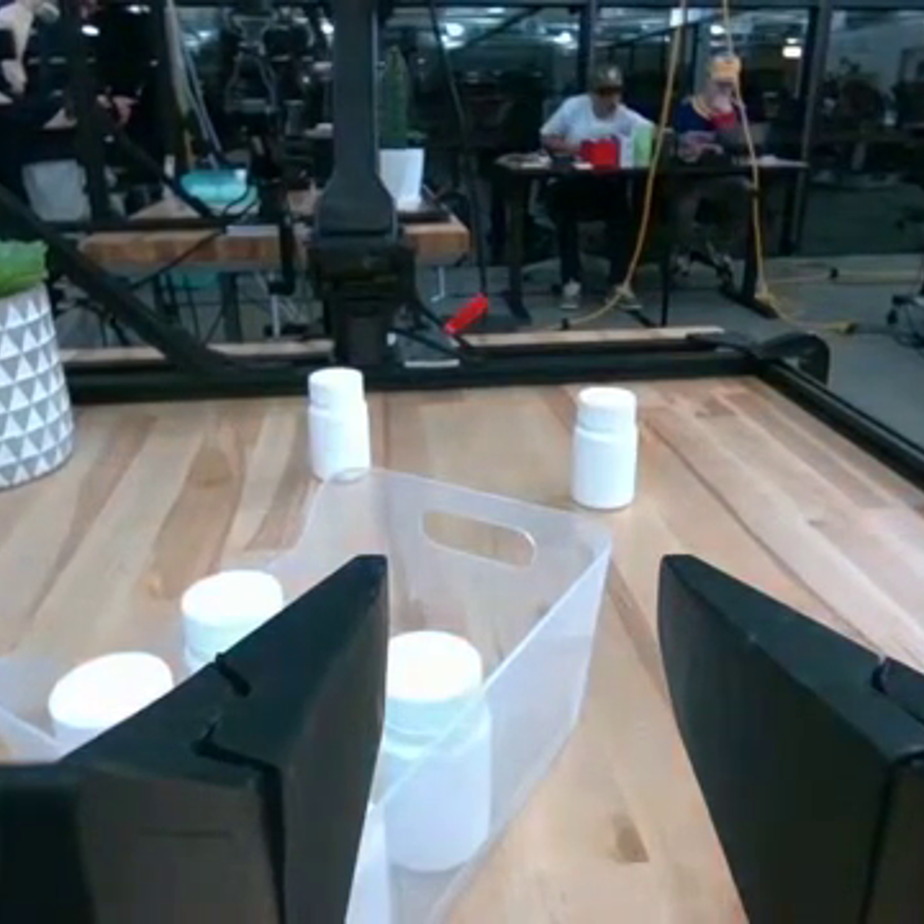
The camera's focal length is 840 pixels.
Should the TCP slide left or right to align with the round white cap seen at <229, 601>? Left.
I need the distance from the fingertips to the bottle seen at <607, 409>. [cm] 40.9 cm.
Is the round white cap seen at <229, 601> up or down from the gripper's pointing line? Down.
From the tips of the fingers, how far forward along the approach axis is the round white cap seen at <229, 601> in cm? 16.3 cm.
